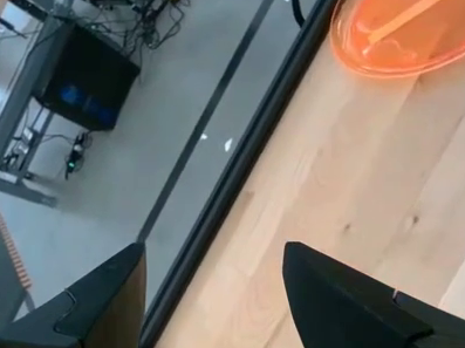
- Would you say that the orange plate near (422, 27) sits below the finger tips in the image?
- No.
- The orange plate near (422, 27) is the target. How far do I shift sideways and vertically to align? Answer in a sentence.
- The gripper is lined up with the orange plate once it moves 0.200 metres to the right and 0.084 metres up.
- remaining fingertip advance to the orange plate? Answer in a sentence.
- The axial distance from the jaws to the orange plate is 0.262 metres.
